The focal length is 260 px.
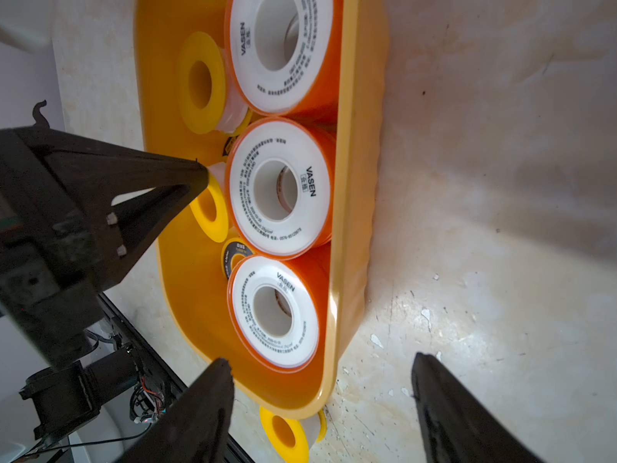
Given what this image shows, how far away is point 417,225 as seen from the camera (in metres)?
0.15

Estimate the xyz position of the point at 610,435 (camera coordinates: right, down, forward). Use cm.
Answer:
(14.3, 9.0, 11.7)

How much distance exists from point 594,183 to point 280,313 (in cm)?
17.7

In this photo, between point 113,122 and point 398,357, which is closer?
point 398,357

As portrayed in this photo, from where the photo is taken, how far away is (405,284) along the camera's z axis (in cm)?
16.4

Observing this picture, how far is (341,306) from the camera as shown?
0.393 ft

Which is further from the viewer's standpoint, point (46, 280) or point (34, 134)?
point (34, 134)

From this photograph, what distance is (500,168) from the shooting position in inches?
4.79

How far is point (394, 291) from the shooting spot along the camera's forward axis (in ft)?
0.55

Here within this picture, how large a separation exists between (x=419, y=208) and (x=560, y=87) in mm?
77

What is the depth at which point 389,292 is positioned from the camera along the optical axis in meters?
0.17

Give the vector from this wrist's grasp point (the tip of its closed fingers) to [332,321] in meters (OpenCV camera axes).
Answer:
(0.005, -0.010, 0.022)

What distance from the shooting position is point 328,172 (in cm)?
12.7

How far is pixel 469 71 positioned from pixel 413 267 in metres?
0.10

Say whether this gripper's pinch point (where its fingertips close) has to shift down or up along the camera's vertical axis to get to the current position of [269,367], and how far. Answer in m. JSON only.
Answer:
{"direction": "down", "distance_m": 0.034}

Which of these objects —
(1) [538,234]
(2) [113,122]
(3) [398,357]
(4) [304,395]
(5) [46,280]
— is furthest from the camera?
(2) [113,122]

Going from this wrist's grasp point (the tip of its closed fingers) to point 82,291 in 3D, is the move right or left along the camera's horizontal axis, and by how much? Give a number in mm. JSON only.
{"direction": "left", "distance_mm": 98}

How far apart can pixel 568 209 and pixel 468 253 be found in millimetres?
45

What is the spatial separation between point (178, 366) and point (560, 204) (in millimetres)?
467

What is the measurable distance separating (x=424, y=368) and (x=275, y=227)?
0.10 meters

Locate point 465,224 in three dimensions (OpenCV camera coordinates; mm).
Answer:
(86, -4, 136)

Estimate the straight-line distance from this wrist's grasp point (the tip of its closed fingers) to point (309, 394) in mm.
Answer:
65

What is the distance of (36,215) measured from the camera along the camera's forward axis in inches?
3.77

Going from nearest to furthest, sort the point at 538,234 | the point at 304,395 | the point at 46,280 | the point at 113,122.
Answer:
1. the point at 46,280
2. the point at 538,234
3. the point at 304,395
4. the point at 113,122

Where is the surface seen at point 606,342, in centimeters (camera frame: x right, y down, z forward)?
(13.6, 4.7, 11.1)

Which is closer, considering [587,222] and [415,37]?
[587,222]

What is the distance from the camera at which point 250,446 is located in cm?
32.2
